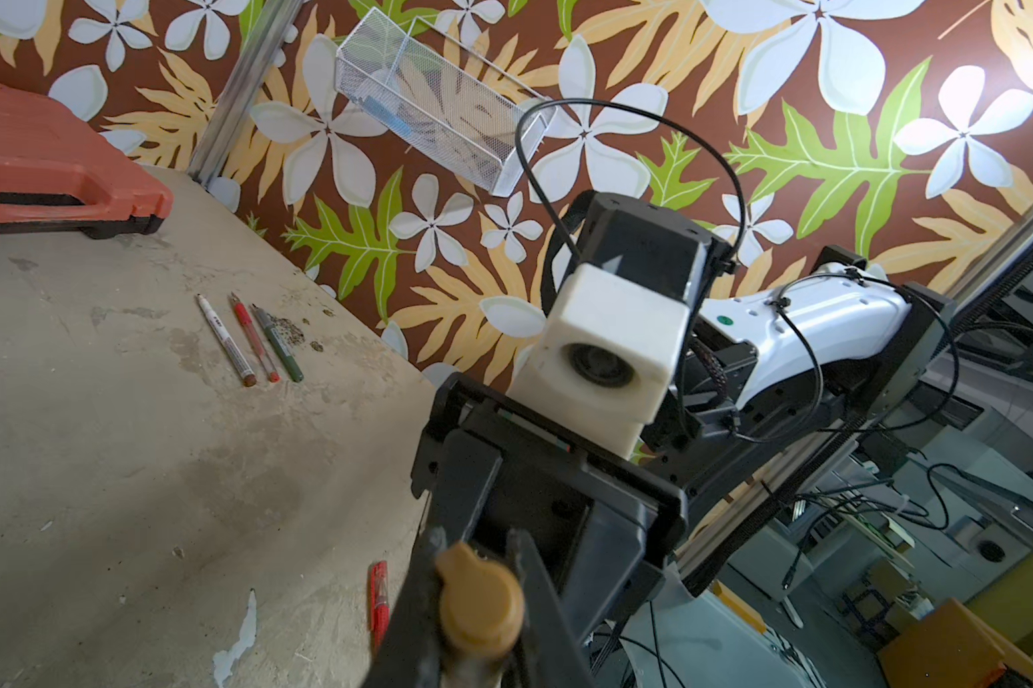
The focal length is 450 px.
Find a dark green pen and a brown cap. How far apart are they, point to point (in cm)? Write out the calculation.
Dark green pen: pixel (265, 319), depth: about 53.2 cm
Brown cap: pixel (483, 602), depth: about 6.5 cm
Offset in the image plane: about 25.0 cm
Depth offset = 53.2 - 6.5 = 46.7 cm
Straight-line distance = sqrt(offset in the image plane^2 + depth offset^2) = sqrt(25.0^2 + 46.7^2) = 53.0 cm
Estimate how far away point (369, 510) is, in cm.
41.7
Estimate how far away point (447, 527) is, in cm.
14.2
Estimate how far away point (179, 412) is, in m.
0.368
